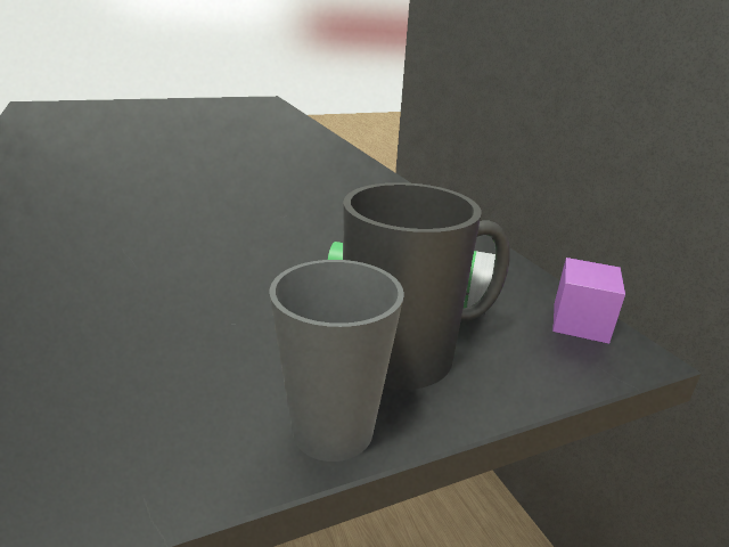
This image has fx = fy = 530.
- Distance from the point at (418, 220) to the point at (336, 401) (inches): 6.3
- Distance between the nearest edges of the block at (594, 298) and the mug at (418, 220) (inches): 2.2
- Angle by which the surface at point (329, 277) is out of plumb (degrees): 6
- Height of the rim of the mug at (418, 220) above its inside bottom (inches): 4.4
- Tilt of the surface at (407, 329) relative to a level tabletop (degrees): 88
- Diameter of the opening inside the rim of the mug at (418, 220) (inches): 3.1
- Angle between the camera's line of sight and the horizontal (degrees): 28
